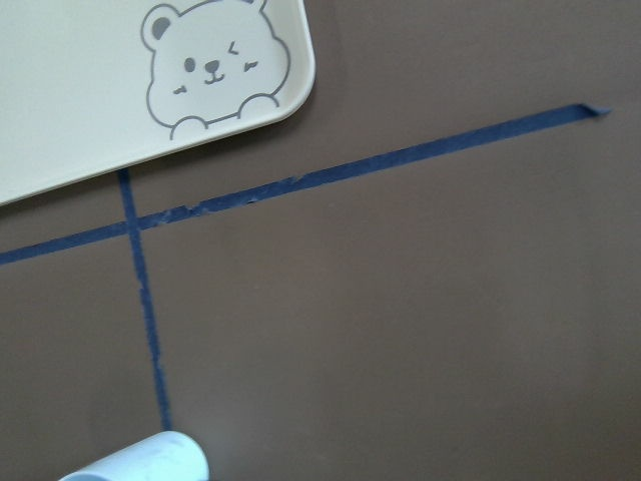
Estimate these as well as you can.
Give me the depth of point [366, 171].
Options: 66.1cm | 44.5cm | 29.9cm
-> 29.9cm
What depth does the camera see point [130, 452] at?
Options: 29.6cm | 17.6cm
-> 29.6cm
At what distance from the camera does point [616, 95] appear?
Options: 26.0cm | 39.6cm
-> 26.0cm
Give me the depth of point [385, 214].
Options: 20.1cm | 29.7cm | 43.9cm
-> 29.7cm
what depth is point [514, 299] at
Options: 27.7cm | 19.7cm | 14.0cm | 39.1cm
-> 27.7cm
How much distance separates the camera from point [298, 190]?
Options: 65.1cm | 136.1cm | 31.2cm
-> 31.2cm
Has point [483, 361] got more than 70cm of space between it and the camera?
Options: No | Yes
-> No
